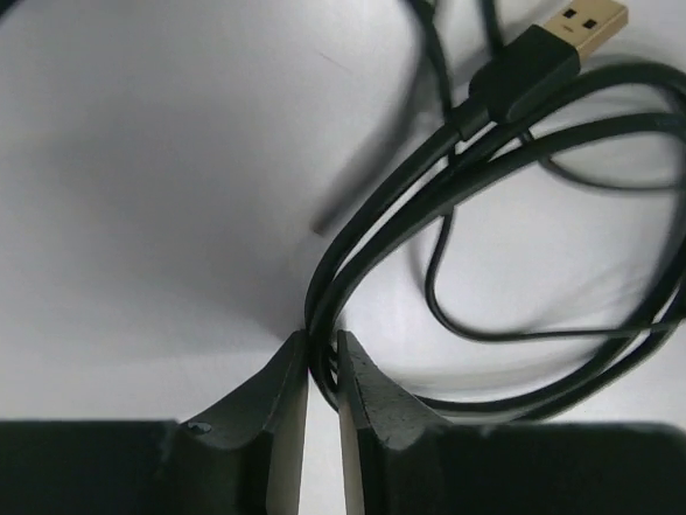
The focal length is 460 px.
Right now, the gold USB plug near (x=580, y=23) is 11 cm from the gripper tips.
